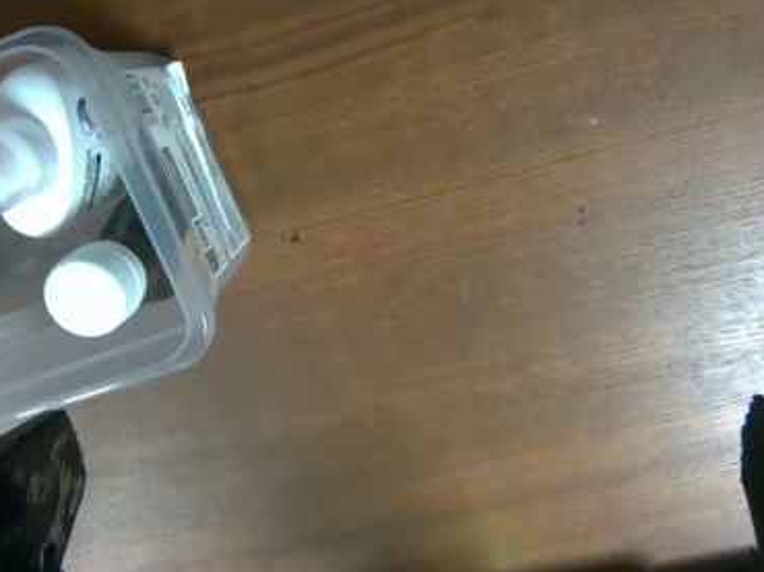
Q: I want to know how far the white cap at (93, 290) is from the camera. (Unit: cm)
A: about 22.9 cm
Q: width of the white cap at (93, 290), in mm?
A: about 34 mm
